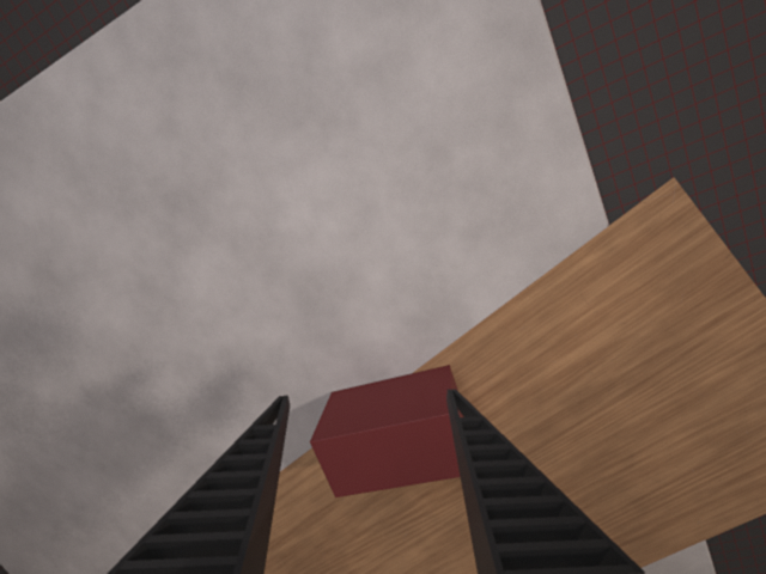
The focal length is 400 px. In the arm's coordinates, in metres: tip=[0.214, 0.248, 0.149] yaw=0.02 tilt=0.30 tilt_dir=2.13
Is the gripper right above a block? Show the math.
Block: at (388, 434)
Going straight down, the gripper lands at: (403, 271)
Gap right in the image ≈ -0.006 m
Gap up in the image ≈ -0.094 m
Image right, in the arm's axes = (cos(yaw), sin(yaw)) = (cos(0.02), sin(0.02)) = (1.000, 0.020)
Image up, in the arm's axes = (-sin(yaw), cos(yaw)) = (-0.020, 1.000)
Move = gap right * image right + gap up * image up = -0.006 * (1.000, 0.020) + (-0.094) * (-0.020, 1.000) = (-0.004, -0.094) m
New position = tip + move = (0.214, 0.248) + (-0.004, -0.094) = (0.210, 0.154) m
Length of the move = sqrt((-0.004)^2 + (-0.094)^2) = 0.094 m
Lined up (within 0.02 m)? 0.094 >= 0.02, so no
